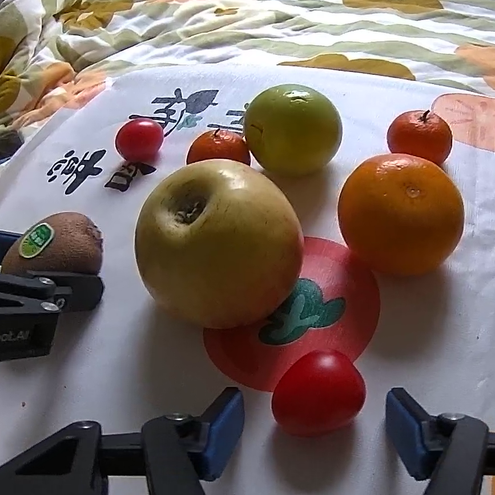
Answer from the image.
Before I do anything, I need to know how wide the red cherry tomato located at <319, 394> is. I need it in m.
Maybe 0.03 m.
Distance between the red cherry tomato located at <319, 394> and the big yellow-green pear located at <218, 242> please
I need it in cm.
About 6 cm apart.
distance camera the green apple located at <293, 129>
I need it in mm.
It's about 212 mm away.
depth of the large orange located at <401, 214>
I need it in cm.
It's about 17 cm away.
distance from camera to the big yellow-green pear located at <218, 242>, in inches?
Depth: 6 in.
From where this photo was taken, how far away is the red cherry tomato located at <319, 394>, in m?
I'd estimate 0.14 m.
